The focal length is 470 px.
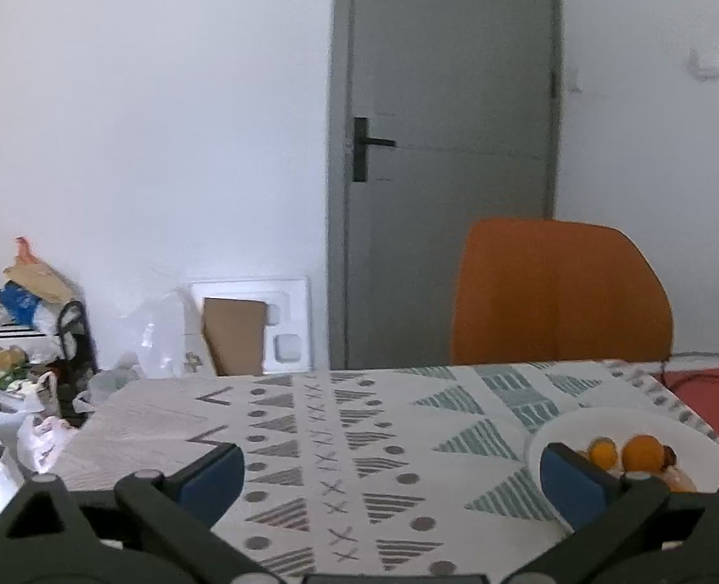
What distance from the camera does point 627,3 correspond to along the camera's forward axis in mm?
1143

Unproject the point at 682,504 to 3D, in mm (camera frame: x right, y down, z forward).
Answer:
(65, 42, 72)

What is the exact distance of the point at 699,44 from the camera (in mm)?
877

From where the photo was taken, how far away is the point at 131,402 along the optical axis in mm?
505

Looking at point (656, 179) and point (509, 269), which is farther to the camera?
point (656, 179)

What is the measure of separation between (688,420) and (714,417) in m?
0.08

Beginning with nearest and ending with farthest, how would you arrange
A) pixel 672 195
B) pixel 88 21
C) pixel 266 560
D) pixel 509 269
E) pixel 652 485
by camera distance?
pixel 652 485, pixel 266 560, pixel 509 269, pixel 672 195, pixel 88 21

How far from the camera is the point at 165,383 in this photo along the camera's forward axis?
0.55 meters

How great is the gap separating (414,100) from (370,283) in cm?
71.4

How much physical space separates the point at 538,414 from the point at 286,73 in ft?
5.00

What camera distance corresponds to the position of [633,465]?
1.130 feet

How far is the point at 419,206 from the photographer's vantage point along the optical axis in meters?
1.75

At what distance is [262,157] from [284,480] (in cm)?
147.2

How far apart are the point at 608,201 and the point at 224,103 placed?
138.6cm

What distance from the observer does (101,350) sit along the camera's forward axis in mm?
1779

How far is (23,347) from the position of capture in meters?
1.55

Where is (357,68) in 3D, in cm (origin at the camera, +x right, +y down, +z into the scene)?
(-1.9, -81.8, 158.8)

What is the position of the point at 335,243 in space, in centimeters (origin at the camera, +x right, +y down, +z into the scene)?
(-9.0, -18.2, 175.4)

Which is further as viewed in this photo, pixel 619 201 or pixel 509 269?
pixel 619 201

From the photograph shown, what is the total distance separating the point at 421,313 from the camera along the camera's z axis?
1.85 m

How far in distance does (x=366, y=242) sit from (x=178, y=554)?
171.9 cm

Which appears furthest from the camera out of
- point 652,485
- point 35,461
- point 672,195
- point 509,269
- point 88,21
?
point 88,21

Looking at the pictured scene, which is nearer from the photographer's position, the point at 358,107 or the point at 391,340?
the point at 358,107
